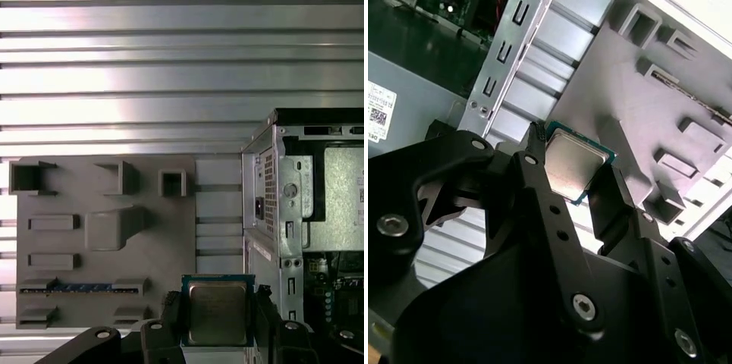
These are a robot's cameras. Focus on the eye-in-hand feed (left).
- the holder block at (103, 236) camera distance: 0.23 m
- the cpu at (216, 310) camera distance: 0.15 m
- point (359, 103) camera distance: 0.37 m
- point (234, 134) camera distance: 0.38 m
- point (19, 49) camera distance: 0.40 m
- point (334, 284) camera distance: 0.34 m
